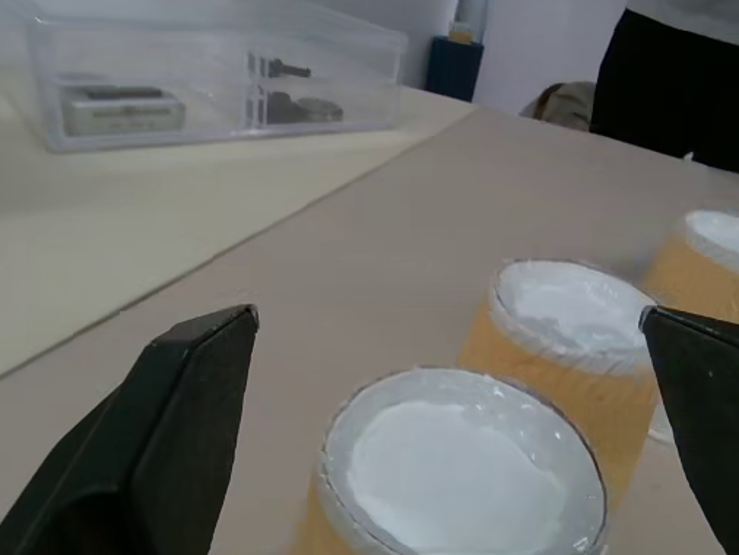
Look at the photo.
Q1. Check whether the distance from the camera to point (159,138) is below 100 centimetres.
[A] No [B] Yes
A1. B

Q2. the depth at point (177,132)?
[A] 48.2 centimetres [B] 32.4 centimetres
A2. A

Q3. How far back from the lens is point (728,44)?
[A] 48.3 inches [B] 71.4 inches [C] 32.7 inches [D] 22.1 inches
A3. C

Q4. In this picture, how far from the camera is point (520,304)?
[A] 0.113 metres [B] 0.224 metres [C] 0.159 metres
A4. C

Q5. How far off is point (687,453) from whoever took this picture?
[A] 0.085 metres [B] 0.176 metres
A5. A

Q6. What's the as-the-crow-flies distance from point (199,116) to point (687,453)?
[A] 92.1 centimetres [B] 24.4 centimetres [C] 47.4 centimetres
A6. C

